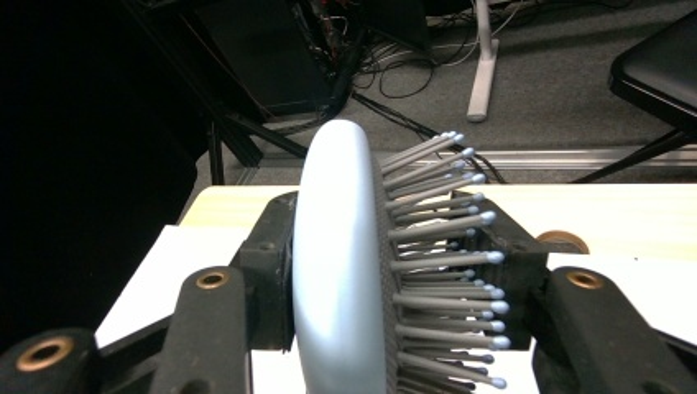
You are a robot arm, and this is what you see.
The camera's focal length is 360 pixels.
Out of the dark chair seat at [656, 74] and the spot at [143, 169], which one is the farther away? the spot at [143, 169]
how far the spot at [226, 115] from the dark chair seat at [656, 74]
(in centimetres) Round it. around 138 centimetres
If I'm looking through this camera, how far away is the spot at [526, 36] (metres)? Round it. around 1.59 metres
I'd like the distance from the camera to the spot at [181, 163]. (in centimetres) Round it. around 156 centimetres
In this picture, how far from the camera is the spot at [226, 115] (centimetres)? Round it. around 150 centimetres
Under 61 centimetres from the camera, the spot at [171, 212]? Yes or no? no
